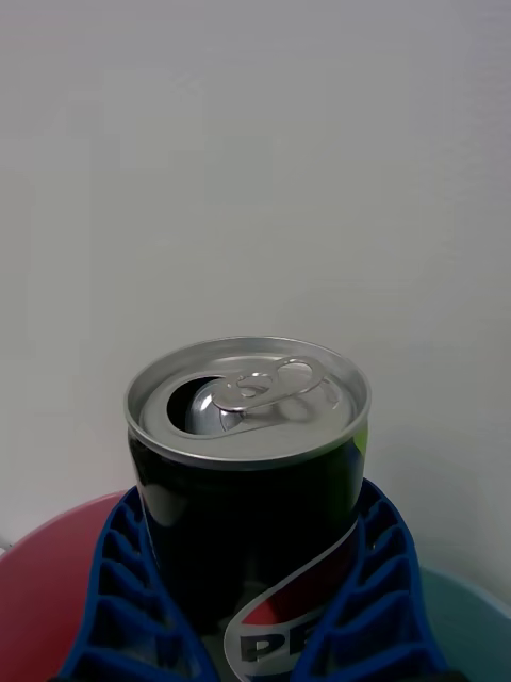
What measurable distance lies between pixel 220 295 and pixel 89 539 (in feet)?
0.754

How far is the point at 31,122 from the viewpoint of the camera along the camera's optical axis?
0.817ft

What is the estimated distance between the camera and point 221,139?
19.9 cm

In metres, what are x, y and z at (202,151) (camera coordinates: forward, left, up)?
(0.205, 0.024, 0.094)

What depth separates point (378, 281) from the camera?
0.195m

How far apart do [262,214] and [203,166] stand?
0.125 ft

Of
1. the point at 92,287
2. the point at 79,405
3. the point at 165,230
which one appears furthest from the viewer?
the point at 79,405

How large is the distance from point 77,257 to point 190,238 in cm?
9.6

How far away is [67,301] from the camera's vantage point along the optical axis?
0.301 meters

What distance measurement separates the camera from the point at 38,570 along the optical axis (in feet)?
0.997

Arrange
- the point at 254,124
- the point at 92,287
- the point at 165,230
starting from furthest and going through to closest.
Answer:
1. the point at 92,287
2. the point at 165,230
3. the point at 254,124

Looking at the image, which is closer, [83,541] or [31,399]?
[83,541]

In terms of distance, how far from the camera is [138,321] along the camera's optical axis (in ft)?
0.887

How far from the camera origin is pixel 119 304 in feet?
0.894

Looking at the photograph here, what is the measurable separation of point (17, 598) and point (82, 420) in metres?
0.133

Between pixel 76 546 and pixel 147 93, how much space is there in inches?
12.39

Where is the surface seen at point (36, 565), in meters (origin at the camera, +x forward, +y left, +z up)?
(0.303, 0.157, -0.162)

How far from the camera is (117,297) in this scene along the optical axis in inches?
10.68

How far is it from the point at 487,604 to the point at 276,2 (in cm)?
27.7

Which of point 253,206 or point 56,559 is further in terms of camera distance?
point 56,559

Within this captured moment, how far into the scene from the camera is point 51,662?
1.007 feet

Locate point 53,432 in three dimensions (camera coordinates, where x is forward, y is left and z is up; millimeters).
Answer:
(396, 188, -84)

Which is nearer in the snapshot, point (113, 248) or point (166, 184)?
point (166, 184)
